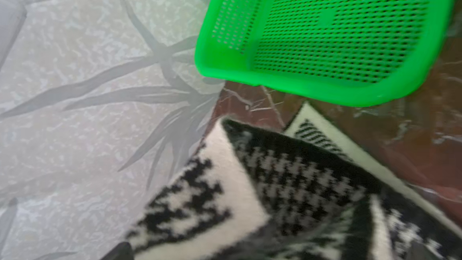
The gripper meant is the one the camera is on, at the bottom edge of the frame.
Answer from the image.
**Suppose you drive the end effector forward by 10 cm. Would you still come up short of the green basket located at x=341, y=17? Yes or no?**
yes

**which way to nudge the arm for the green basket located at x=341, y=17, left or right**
right

